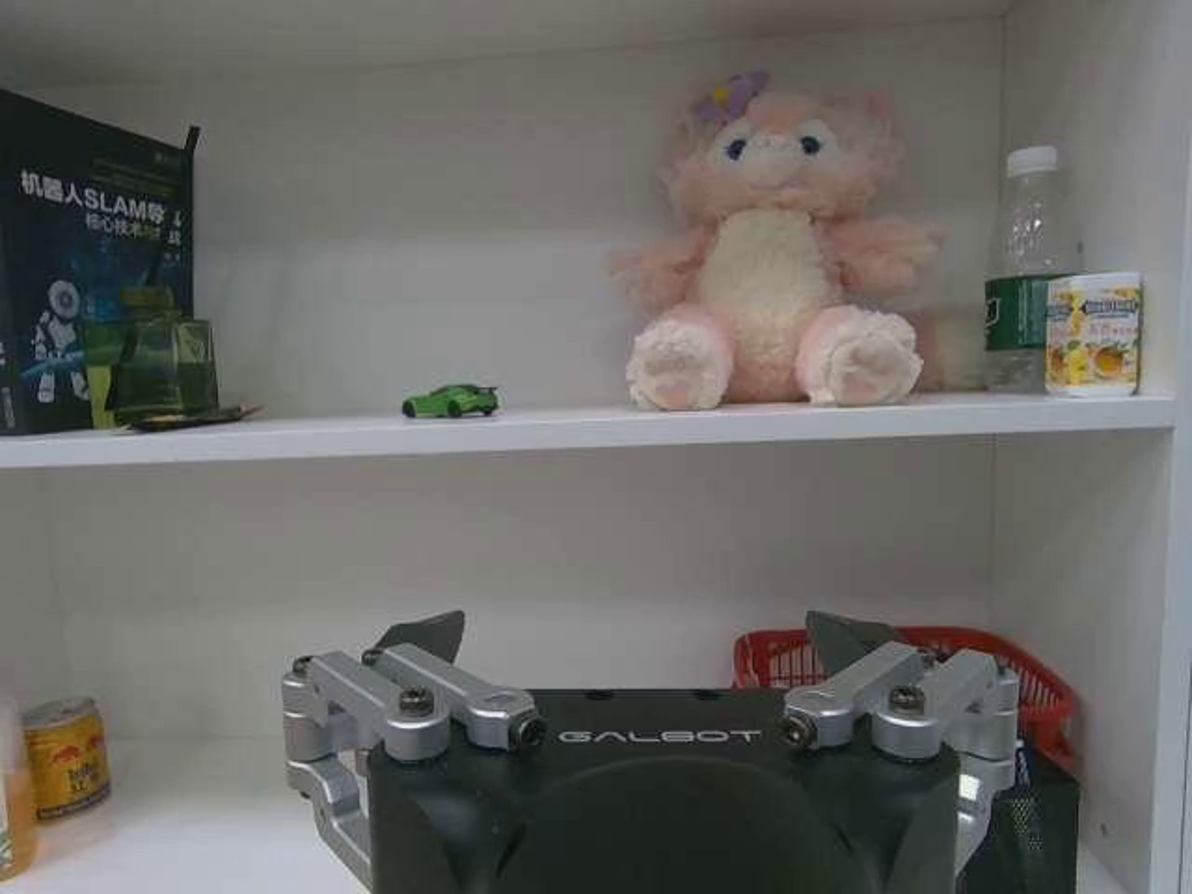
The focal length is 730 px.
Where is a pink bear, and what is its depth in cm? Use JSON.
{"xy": [772, 177], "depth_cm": 55.5}
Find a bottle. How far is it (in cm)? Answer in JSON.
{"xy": [1036, 231], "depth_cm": 52.9}
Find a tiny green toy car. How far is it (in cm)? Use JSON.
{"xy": [453, 401], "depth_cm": 53.5}
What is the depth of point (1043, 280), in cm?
52.1
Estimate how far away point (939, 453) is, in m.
0.688
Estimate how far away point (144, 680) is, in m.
0.776
